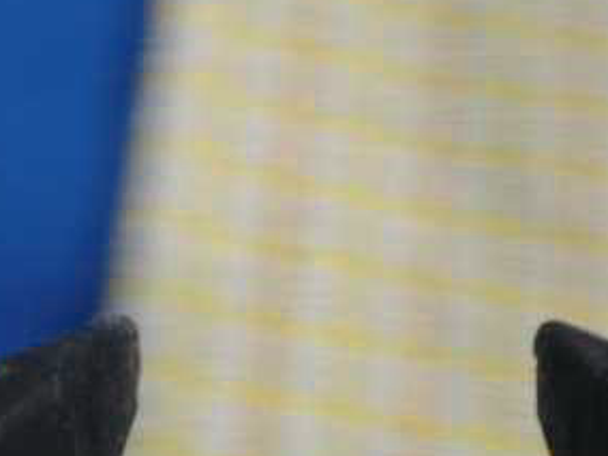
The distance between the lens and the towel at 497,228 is 0.246 m.
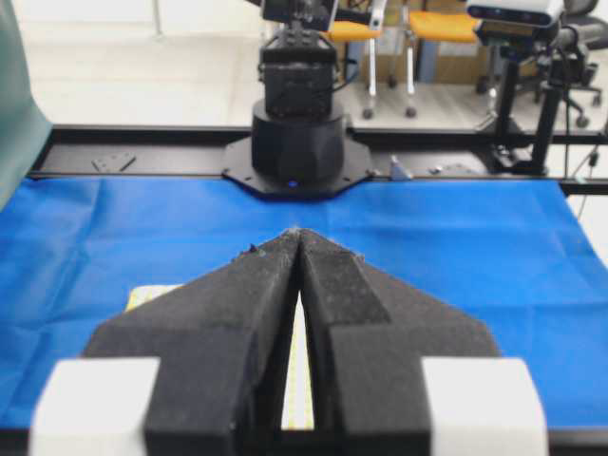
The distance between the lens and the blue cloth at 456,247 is 0.687 m.
